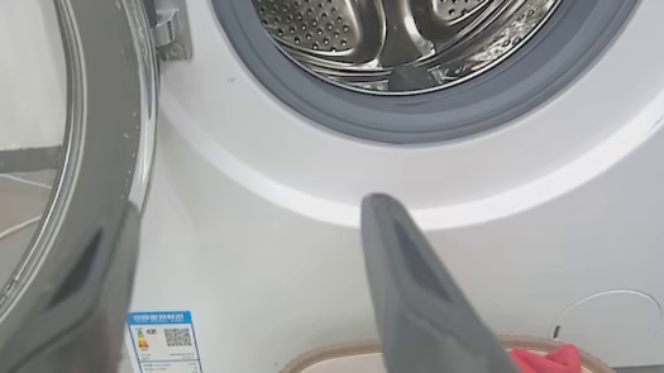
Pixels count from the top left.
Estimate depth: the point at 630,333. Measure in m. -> 0.667
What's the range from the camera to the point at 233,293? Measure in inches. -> 24.0
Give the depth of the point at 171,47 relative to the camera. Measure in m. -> 0.485
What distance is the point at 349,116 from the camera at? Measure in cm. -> 53.6
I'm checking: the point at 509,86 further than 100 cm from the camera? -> no
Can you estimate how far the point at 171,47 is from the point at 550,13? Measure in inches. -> 12.3
